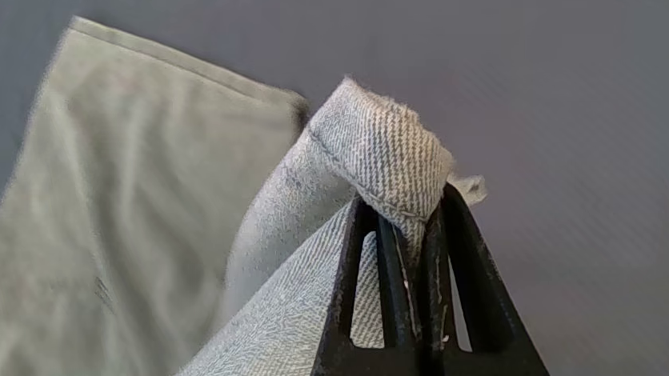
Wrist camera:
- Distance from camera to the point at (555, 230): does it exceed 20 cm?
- yes
